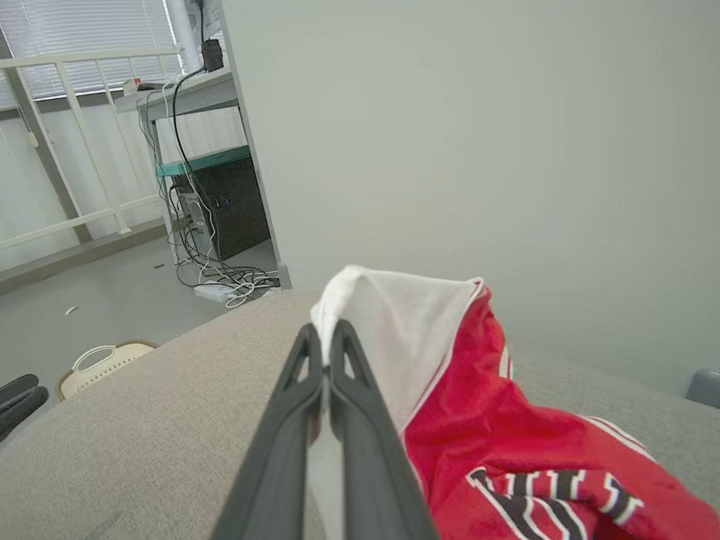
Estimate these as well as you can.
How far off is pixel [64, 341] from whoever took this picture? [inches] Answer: 47.6 inches
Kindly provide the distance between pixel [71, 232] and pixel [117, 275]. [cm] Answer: 44.7 centimeters
